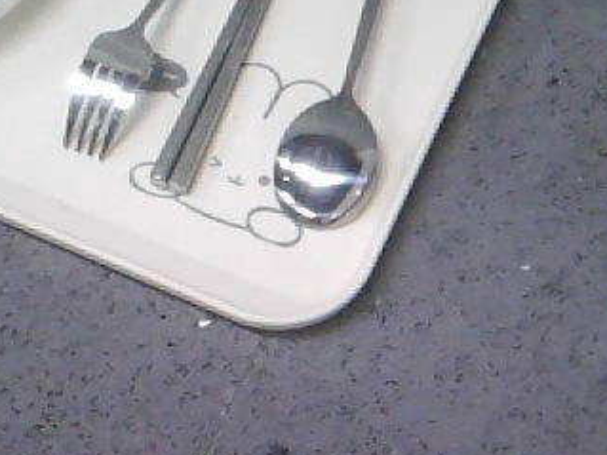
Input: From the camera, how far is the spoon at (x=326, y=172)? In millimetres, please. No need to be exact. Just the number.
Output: 341
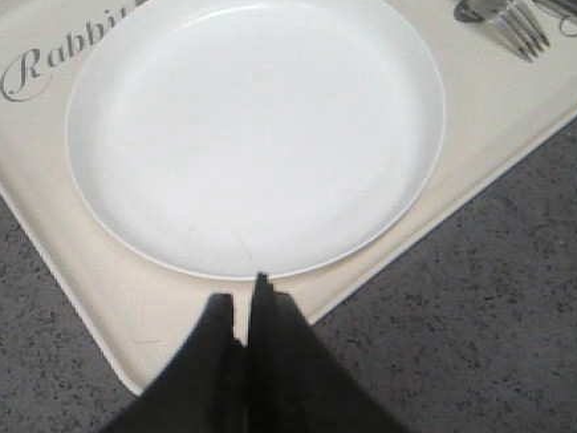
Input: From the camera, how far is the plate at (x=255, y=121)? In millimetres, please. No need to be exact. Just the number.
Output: 330
